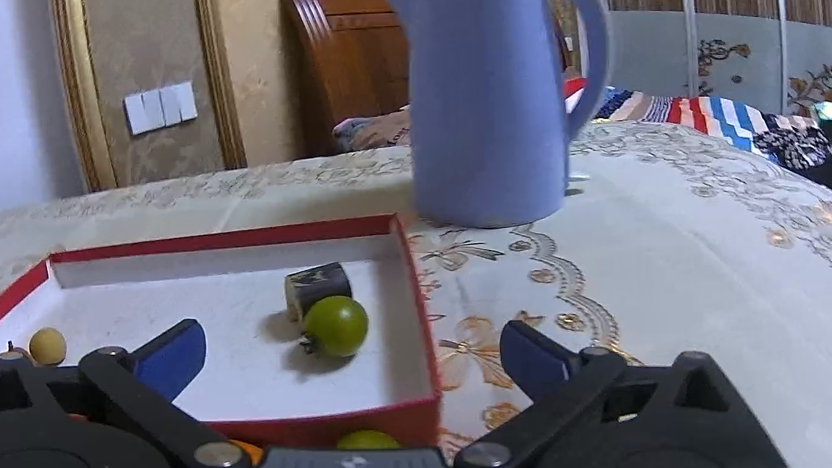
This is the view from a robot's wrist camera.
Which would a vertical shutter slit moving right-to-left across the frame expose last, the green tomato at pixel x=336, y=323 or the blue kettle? The green tomato.
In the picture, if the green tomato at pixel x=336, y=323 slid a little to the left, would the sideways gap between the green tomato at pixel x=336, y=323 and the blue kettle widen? Yes.
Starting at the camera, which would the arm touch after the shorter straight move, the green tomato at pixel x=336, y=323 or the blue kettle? The green tomato.
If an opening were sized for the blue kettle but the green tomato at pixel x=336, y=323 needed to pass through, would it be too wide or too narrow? Too wide.
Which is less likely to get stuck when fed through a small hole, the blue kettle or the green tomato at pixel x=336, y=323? The green tomato.
